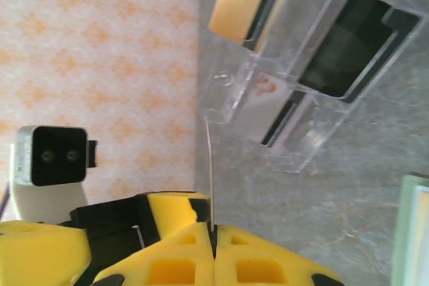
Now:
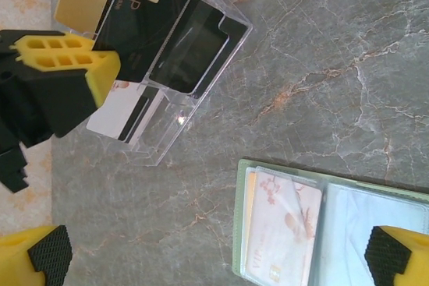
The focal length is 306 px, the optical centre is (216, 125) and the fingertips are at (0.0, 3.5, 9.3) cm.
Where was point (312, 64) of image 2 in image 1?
out of view
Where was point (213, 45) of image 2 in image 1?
[372, 43]
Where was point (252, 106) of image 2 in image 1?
[424, 112]
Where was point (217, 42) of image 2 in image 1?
[378, 39]
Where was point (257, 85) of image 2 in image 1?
out of view
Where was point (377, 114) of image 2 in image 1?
out of view
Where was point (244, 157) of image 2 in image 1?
[411, 173]
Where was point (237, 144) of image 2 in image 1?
[401, 157]
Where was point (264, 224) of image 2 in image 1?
out of view
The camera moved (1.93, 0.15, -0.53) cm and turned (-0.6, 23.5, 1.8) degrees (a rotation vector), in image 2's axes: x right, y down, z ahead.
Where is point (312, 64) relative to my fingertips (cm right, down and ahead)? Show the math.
Same point in image 1: out of view, so can't triangulate
Estimated depth ~ 22.3 cm
Right of the camera = (x - centre x) * depth / focal length = (312 - 216) * 22.3 / 306 = 7.0 cm
Down from the camera = (y - centre y) * depth / focal length = (64 - 125) * 22.3 / 306 = -4.4 cm
Offset = (right, down, depth) - fingertips = (7.0, -4.4, 22.3) - (0.0, 3.5, 9.3) = (7.0, -7.9, 13.0) cm
Between the fingers? no
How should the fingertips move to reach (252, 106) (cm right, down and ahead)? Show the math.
Same point in image 1: (424, 112)
Lens distortion: small, but the point shifts too little to triangulate reliably
Estimated depth ~ 26.3 cm
Right of the camera = (x - centre x) * depth / focal length = (252 - 216) * 26.3 / 306 = 3.1 cm
Down from the camera = (y - centre y) * depth / focal length = (106 - 125) * 26.3 / 306 = -1.6 cm
Offset = (right, down, depth) - fingertips = (3.1, -1.6, 26.3) - (0.0, 3.5, 9.3) = (3.1, -5.1, 17.0) cm
Between the fingers? no
